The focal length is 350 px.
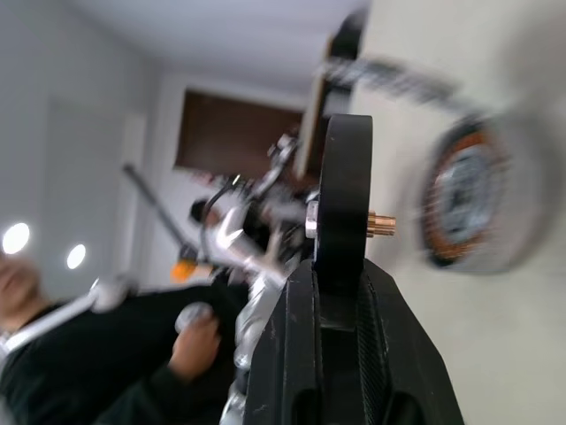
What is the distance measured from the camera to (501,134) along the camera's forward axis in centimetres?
18.2

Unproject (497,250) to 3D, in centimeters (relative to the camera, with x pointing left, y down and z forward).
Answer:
(-11.2, 2.1, 17.9)

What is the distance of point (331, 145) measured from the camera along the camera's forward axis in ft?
0.305

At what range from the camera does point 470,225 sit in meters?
0.193

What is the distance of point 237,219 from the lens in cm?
30.5

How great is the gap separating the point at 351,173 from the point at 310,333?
41 millimetres

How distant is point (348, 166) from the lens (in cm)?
8.9

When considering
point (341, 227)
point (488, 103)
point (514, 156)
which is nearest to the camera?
point (341, 227)

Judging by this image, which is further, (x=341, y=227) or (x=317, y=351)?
(x=341, y=227)

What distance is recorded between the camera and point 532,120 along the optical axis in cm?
17.8

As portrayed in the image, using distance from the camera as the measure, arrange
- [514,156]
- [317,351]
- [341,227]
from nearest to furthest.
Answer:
[317,351], [341,227], [514,156]

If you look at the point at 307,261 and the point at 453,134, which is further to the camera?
the point at 453,134

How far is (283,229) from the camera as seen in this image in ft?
1.096

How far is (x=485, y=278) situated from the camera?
0.200 m

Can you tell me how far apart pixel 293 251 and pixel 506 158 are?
0.629 ft

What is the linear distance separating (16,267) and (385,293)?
1.088 meters

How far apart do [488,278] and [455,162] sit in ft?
0.238

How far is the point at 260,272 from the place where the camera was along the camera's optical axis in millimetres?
331

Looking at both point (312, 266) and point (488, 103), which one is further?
point (488, 103)

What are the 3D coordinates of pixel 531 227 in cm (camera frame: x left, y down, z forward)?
(-12.3, 0.9, 16.9)

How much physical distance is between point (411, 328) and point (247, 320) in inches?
12.62

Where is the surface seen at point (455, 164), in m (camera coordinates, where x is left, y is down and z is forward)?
(-0.110, -0.028, 0.217)

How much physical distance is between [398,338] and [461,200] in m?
0.166
